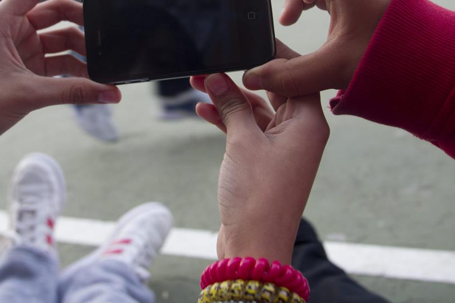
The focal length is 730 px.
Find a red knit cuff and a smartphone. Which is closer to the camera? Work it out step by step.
Red knit cuff: pixel (421, 63), depth ≈ 38.0 cm
Smartphone: pixel (179, 25), depth ≈ 46.0 cm
Depths: 38.0 < 46.0
Closer to the camera: red knit cuff
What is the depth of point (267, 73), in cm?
41.6
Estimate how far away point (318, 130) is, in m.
0.390
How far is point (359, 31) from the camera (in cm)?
39.5
